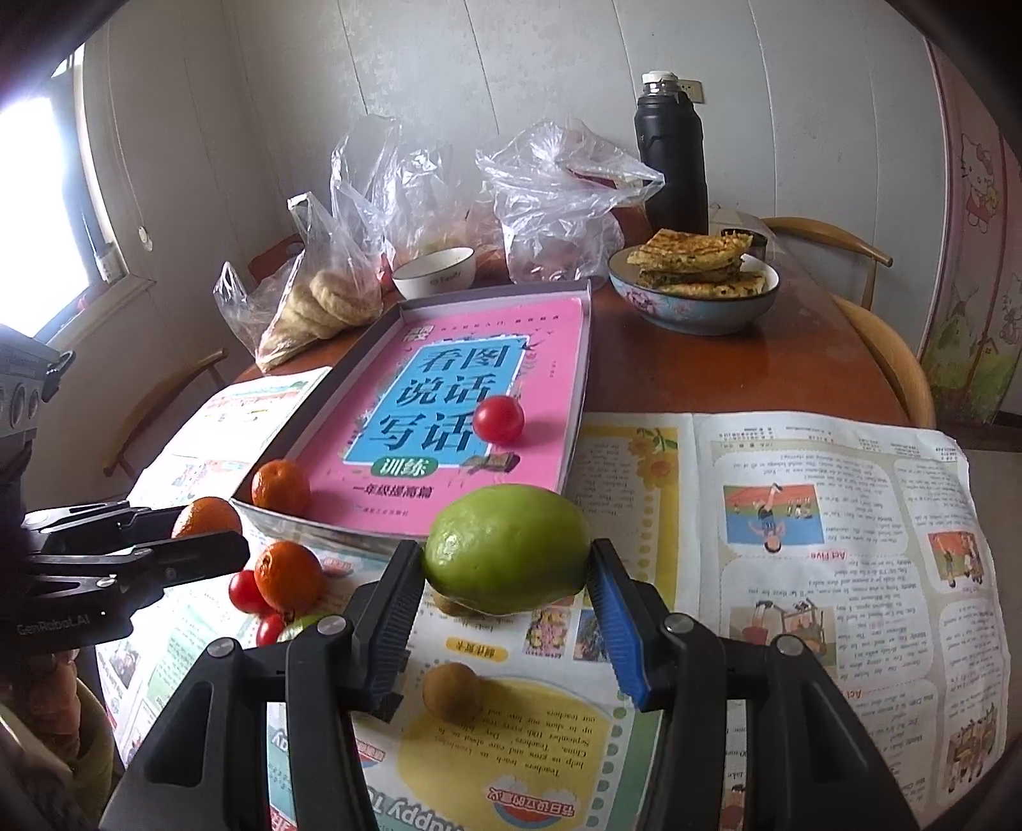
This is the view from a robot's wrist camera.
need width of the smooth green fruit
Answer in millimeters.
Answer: roughly 47 mm
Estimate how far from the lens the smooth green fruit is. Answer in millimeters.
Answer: I'd say 100 mm.
